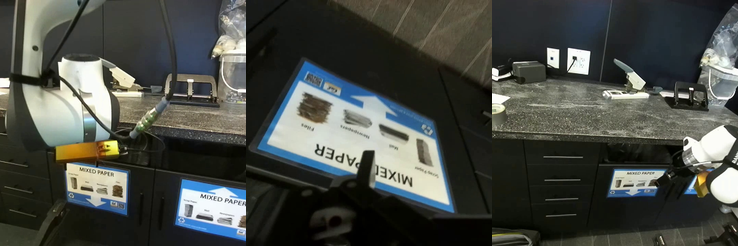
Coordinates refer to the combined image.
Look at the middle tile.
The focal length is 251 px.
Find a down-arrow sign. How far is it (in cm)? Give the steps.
Position in the image: (358, 137)
Endpoints: (280, 104), (442, 160)
Span in pixels = sqrt((442 - 280)^2 + (160 - 104)^2) = 171 px
Real span: about 27.6 cm
Depth = focal length * real span / span in pixels = 251 * 27.6 / 171 = 40.5 cm
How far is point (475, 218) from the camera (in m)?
0.096
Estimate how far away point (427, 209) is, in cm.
34.5
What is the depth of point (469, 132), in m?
0.585
